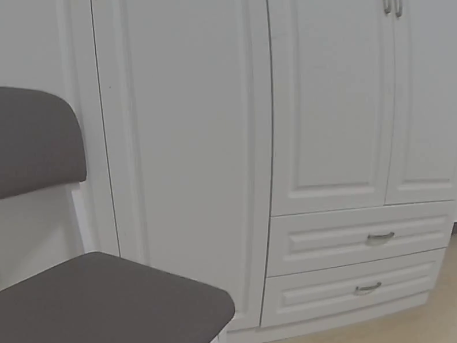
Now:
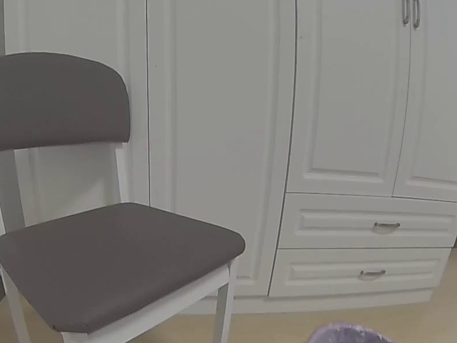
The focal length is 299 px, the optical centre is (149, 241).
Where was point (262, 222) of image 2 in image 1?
[247, 250]
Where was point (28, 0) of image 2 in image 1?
out of view
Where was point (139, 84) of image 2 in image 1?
[91, 109]
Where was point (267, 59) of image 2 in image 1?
[239, 67]
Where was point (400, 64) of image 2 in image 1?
[385, 61]
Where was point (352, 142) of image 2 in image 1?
[340, 153]
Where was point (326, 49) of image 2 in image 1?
[305, 50]
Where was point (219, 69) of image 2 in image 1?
[185, 84]
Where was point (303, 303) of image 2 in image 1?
[297, 327]
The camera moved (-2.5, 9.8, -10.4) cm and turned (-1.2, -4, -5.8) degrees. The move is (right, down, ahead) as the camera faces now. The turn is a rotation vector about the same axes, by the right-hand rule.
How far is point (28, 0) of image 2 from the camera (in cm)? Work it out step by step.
In image 1: out of view, so can't triangulate
Depth ≈ 63.8 cm
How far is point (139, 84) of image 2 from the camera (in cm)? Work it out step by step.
In image 1: (91, 109)
Lens distortion: too large to triangulate
Depth ≈ 72.9 cm
